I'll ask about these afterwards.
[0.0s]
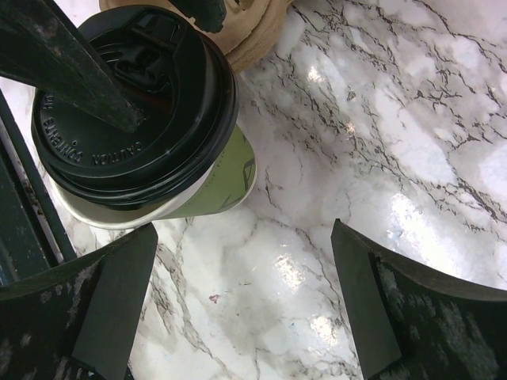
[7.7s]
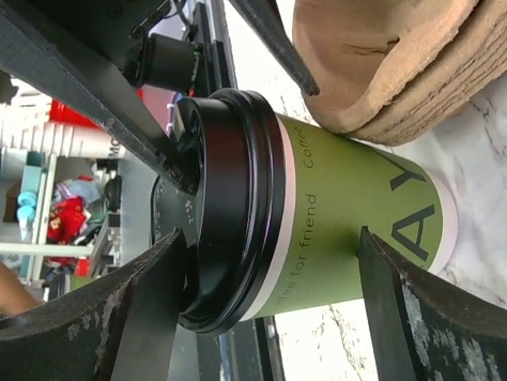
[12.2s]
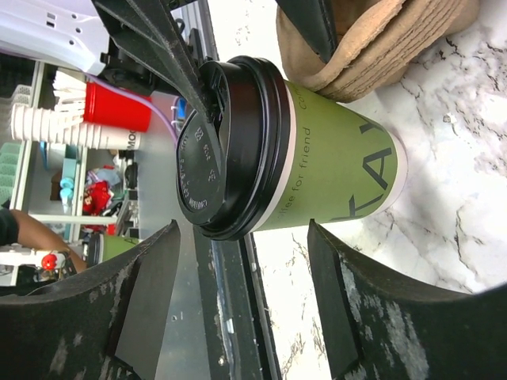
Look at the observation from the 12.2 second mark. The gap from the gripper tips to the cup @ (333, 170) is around 52 mm.
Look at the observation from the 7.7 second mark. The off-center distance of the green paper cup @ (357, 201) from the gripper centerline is 30 mm right.
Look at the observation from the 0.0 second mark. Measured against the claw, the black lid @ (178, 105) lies left.
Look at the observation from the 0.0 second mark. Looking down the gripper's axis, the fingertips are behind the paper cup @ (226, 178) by 30 mm.
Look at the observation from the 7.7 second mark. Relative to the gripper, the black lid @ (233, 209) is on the left.
